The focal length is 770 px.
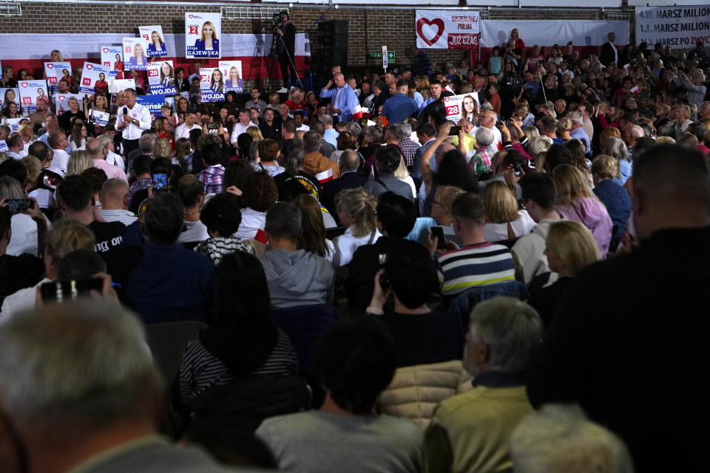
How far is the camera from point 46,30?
17031mm

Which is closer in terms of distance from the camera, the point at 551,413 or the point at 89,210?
the point at 551,413

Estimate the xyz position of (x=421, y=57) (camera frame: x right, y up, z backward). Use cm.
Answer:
(160, 434, -1867)

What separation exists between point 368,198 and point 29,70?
14.1 metres

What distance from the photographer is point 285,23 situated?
18734mm

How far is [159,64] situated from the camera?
16531mm

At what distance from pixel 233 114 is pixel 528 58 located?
909 cm

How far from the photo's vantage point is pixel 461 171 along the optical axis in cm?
674

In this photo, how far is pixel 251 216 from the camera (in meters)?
5.85

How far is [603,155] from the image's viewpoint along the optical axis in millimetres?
6711

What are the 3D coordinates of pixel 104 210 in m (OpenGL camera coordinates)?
(-1.89, 0.20, -5.81)

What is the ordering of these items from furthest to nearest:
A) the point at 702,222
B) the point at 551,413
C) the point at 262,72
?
the point at 262,72
the point at 702,222
the point at 551,413

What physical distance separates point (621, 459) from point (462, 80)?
15.3m

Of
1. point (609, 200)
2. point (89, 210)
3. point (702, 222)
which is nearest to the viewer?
point (702, 222)

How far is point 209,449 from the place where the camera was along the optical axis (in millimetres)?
1744

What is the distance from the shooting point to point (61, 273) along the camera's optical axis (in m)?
3.61

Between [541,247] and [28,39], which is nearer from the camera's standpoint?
[541,247]

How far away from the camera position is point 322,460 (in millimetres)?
2336

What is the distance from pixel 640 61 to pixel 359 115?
10.4 m

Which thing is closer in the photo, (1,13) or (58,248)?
(58,248)

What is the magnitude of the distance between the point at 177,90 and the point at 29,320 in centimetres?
1622

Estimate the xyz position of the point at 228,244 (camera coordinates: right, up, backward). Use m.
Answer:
(-0.80, -0.05, -4.86)

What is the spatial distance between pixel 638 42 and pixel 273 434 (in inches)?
949
